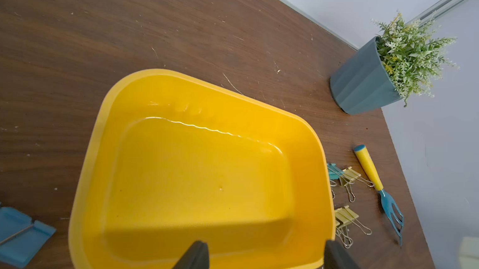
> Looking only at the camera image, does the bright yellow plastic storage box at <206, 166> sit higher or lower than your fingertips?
higher
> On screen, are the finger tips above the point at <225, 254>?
yes
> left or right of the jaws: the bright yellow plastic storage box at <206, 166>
left
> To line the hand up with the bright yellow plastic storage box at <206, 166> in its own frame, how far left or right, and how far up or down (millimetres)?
left: 68 mm / down: 63 mm
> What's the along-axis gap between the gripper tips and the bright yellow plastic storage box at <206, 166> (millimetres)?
approx. 137 mm
